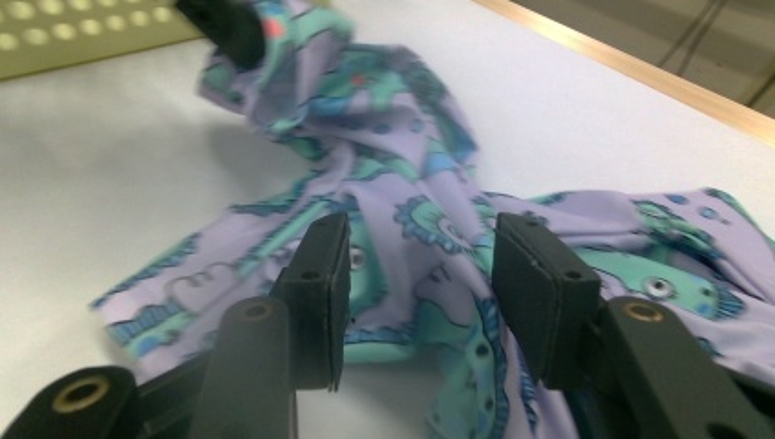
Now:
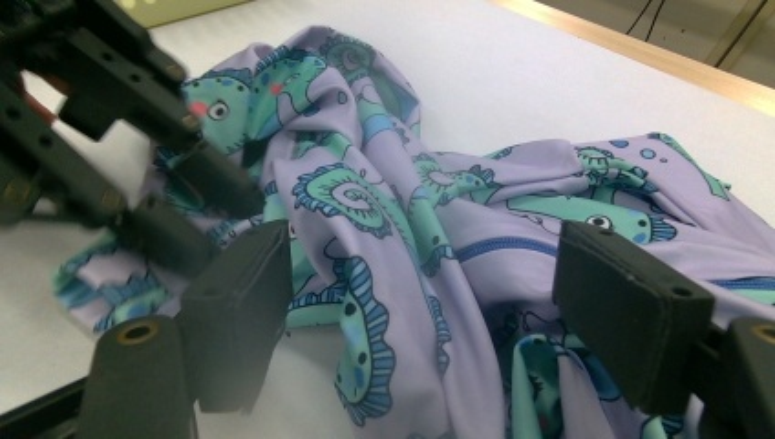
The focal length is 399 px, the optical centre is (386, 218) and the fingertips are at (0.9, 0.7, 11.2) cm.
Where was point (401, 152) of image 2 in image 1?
[460, 194]
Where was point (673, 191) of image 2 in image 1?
[738, 258]
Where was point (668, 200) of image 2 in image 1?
[733, 268]
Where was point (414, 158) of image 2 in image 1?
[471, 200]
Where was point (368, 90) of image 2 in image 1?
[430, 127]
